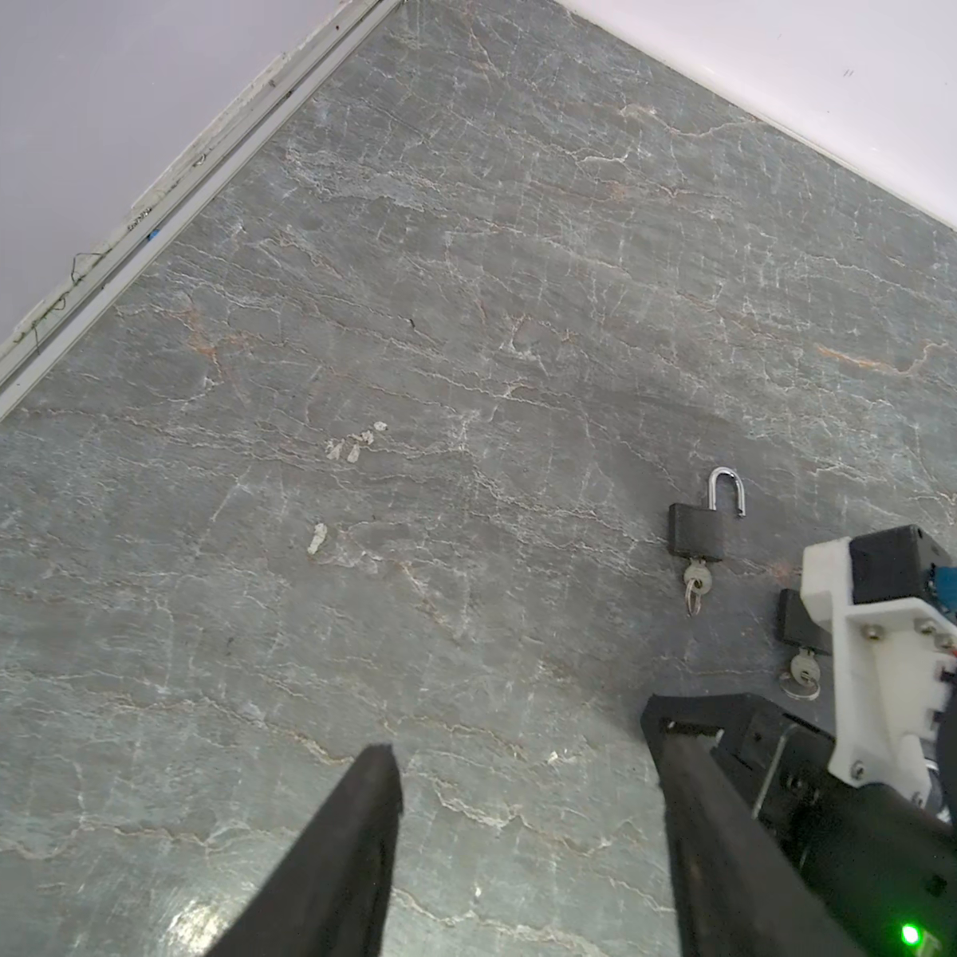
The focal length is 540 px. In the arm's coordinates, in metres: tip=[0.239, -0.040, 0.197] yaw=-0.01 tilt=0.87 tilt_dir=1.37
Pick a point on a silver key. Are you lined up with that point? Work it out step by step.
Silver key: pixel (699, 580)
Where the gripper would land, going straight down: (430, 730)
Offset right in the picture ≈ 0.150 m
Offset up in the picture ≈ 0.073 m
Picture right, in the arm's axes = (cos(yaw), sin(yaw)) = (cos(-0.01), sin(-0.01)) = (1.000, -0.010)
Picture up, in the arm's axes = (-sin(yaw), cos(yaw)) = (0.010, 1.000)
Move = offset right · picture right + offset up · picture up = 0.150 · (1.000, -0.010) + 0.073 · (0.010, 1.000) = (0.151, 0.071) m
New position = tip + move = (0.239, -0.040) + (0.151, 0.071) = (0.390, 0.031) m
Distance to move = √(0.151² + 0.071²) = 0.167 m
Lined up (within 0.02 m)? 0.167 ≥ 0.02, so no
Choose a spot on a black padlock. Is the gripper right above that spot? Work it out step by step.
Black padlock: pixel (695, 520)
Where the gripper would land, going straight down: (430, 730)
Offset right in the picture ≈ 0.148 m
Offset up in the picture ≈ 0.104 m
Picture right, in the arm's axes = (cos(yaw), sin(yaw)) = (cos(-0.01), sin(-0.01)) = (1.000, -0.010)
Picture up, in the arm's axes = (-sin(yaw), cos(yaw)) = (0.010, 1.000)
Move = offset right · picture right + offset up · picture up = 0.148 · (1.000, -0.010) + 0.104 · (0.010, 1.000) = (0.149, 0.103) m
New position = tip + move = (0.239, -0.040) + (0.149, 0.103) = (0.388, 0.063) m
Distance to move = √(0.149² + 0.103²) = 0.181 m
Lined up (within 0.02 m)? 0.181 ≥ 0.02, so no
